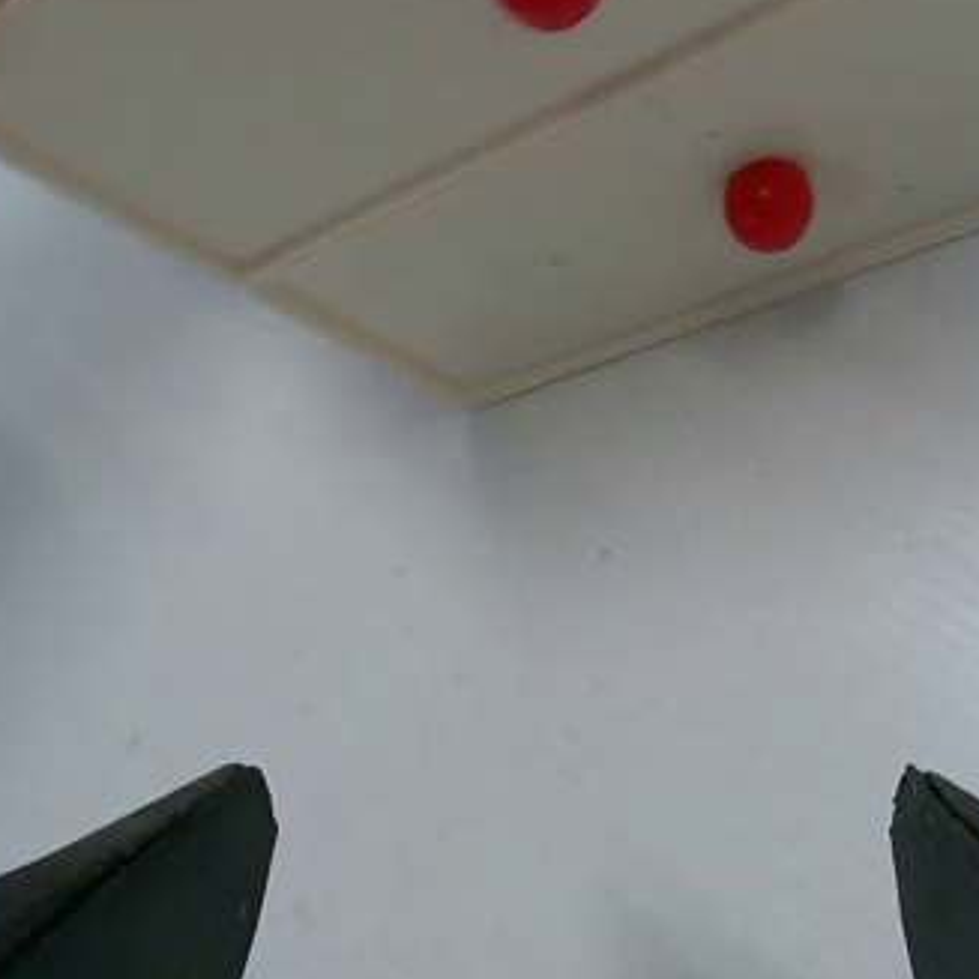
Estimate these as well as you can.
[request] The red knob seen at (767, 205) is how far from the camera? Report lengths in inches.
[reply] ~9 in
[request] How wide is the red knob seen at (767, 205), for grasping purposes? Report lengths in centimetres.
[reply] ~2 cm
